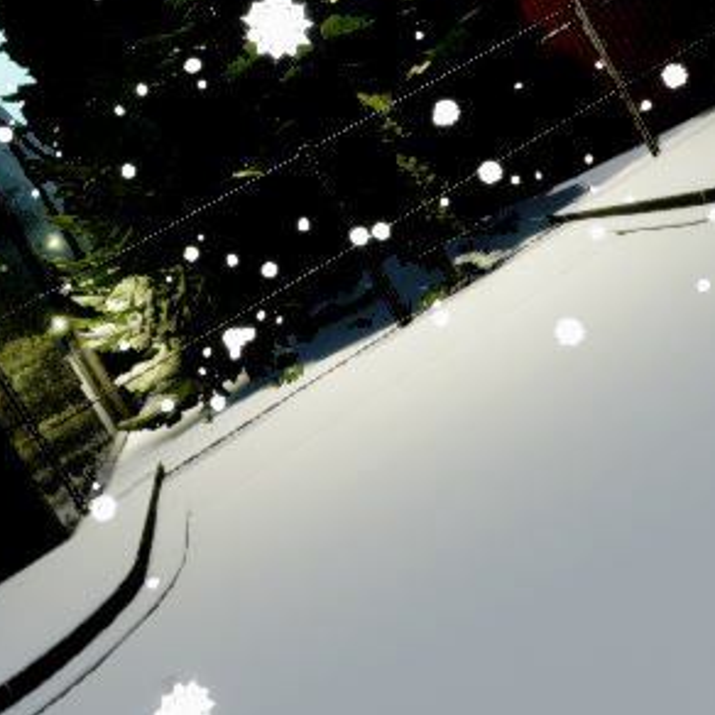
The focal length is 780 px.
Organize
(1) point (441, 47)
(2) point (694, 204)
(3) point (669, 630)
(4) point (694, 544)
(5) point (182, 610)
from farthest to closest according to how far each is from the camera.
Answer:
(1) point (441, 47) > (2) point (694, 204) > (5) point (182, 610) > (4) point (694, 544) > (3) point (669, 630)

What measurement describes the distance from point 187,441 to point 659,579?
33.6 ft

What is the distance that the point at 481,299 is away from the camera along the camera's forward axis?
10.9 m

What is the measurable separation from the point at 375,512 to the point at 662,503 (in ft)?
8.67

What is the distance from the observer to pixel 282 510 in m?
7.80

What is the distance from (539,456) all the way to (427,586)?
130 centimetres

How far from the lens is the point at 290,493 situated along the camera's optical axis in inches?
321

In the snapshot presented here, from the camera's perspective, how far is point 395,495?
21.5 ft

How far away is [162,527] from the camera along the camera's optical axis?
936 cm

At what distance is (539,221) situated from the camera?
1396cm

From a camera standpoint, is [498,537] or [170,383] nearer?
[498,537]

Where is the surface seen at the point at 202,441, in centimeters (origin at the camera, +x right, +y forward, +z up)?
(-236, 1252, -119)

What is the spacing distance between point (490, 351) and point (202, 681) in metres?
4.53

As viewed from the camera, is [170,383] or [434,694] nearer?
[434,694]

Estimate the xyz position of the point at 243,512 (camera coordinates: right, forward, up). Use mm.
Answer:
(-1141, 8438, -1513)

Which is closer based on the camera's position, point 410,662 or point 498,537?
point 410,662

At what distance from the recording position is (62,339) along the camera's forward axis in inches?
715

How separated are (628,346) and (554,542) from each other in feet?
8.37

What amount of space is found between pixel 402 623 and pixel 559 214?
364 inches

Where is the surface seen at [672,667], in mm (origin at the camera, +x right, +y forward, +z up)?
(1272, 3321, -1212)

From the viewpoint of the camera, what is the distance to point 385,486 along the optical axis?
22.5 feet

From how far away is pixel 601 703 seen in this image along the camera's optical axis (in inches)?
133

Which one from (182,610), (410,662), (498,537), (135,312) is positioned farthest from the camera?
(135,312)
